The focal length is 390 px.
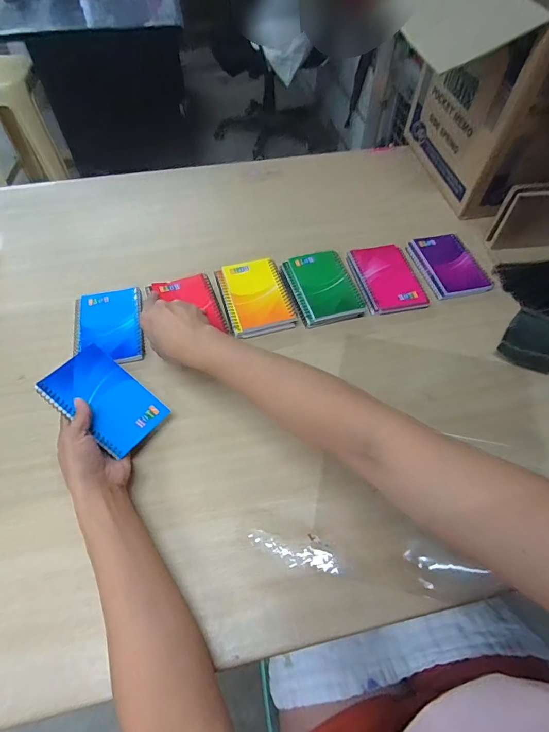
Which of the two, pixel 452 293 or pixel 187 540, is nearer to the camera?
pixel 187 540

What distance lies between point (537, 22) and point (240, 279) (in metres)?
0.505

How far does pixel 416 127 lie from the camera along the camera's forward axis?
33.33 inches

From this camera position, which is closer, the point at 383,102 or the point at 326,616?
the point at 326,616

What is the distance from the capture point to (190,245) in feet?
2.385

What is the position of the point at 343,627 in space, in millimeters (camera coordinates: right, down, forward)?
(68, 256, 382)

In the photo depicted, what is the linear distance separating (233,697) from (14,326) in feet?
3.490

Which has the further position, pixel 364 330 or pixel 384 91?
pixel 384 91

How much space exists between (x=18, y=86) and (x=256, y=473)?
7.386 feet

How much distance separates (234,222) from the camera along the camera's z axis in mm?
761

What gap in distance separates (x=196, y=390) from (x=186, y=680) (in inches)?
11.80

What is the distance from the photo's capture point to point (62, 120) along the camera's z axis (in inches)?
79.73

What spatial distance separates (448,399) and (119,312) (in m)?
0.484

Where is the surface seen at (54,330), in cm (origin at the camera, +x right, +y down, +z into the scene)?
(-33.4, -5.4, 59.4)

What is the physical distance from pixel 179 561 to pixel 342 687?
0.259 metres

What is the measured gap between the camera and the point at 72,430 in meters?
0.406

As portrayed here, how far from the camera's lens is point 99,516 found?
380 mm

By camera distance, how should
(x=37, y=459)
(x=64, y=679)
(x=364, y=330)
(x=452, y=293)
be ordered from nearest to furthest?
1. (x=64, y=679)
2. (x=37, y=459)
3. (x=364, y=330)
4. (x=452, y=293)

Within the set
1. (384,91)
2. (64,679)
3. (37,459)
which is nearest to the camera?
(64,679)

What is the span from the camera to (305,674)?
48.7 cm

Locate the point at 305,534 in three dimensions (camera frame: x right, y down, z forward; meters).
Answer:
(0.034, 0.184, 0.426)

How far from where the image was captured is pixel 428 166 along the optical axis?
0.813 meters

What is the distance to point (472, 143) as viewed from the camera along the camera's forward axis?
67.1cm
